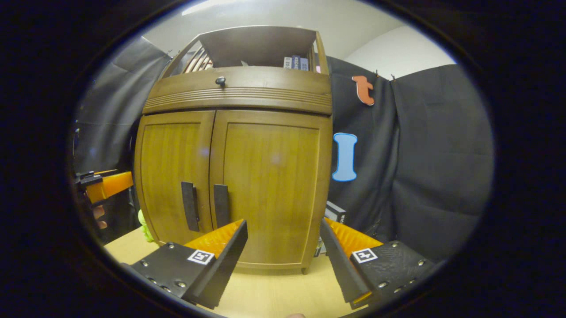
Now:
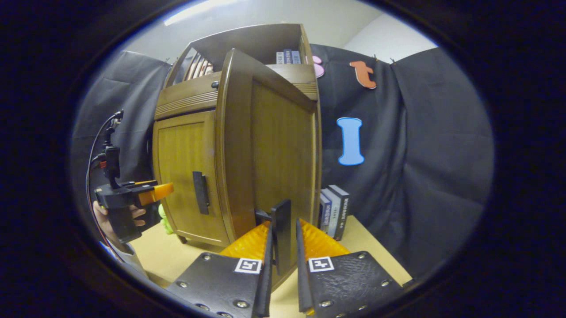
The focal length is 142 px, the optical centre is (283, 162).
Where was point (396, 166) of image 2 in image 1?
[386, 183]
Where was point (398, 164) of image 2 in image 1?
[388, 182]
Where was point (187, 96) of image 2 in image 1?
[184, 90]
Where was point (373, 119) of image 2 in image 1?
[368, 136]
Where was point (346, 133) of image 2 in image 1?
[341, 149]
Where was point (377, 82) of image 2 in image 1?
[375, 99]
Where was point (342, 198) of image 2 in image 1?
[339, 214]
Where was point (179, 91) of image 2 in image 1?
[176, 84]
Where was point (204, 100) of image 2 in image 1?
[203, 98]
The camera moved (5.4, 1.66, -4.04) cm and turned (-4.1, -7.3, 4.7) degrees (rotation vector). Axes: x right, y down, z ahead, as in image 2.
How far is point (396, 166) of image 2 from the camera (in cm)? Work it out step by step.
In image 1: (386, 183)
Lens distortion: too large to triangulate
Depth by eye ≈ 73.7 cm
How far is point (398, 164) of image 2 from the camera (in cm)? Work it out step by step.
In image 1: (388, 182)
Lens distortion: too large to triangulate
Depth by eye ≈ 73.4 cm
